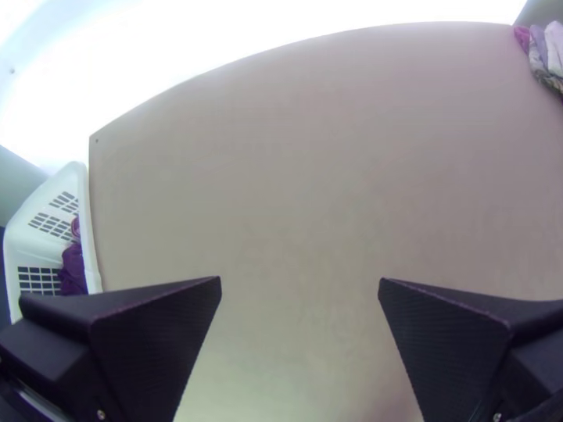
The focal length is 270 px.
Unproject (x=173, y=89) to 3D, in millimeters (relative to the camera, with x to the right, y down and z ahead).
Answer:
(-196, -217, 420)

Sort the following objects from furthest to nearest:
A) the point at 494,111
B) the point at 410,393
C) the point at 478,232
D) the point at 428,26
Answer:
the point at 428,26 → the point at 494,111 → the point at 478,232 → the point at 410,393

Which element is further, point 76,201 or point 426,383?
point 76,201

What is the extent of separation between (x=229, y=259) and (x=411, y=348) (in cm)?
27.9

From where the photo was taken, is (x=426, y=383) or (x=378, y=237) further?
(x=378, y=237)

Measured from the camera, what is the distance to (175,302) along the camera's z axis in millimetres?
73

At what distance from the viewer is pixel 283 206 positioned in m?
0.343

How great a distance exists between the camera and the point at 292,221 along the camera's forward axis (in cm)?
33.6

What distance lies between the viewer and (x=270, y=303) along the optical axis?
0.313 m

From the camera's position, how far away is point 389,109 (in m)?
0.366

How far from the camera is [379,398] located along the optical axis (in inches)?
10.42

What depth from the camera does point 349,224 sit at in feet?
1.074

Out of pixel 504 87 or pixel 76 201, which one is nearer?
pixel 504 87

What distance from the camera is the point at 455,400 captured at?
4.9 cm

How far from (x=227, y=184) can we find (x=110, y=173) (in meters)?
0.222

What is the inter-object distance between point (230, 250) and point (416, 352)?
28.5 cm

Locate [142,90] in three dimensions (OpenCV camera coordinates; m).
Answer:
(-0.275, -0.236, 0.442)

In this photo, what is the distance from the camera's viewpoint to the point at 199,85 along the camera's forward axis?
415 mm

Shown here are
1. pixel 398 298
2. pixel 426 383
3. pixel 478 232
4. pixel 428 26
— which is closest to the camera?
pixel 426 383

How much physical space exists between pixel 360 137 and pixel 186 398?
44.1 cm

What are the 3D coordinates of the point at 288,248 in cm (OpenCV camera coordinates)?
(0.8, 4.6, 32.8)

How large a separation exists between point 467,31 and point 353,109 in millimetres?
418

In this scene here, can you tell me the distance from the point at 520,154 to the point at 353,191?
1.080 feet
